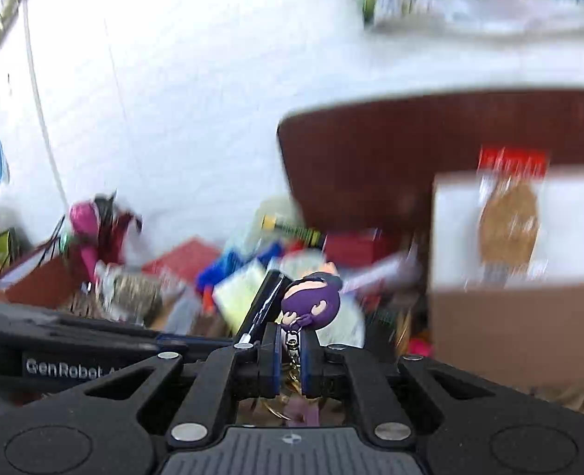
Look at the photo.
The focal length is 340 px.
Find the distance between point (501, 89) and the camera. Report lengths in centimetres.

I'd say 36.2 centimetres.

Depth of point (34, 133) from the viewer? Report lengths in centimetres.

I'd say 72.9 centimetres.

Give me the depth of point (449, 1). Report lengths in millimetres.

Point (449, 1) sits about 338 millimetres away.

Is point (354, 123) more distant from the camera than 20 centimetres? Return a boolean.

True

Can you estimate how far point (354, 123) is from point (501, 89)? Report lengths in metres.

Best guess: 0.213 metres.

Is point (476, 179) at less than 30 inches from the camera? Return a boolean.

True

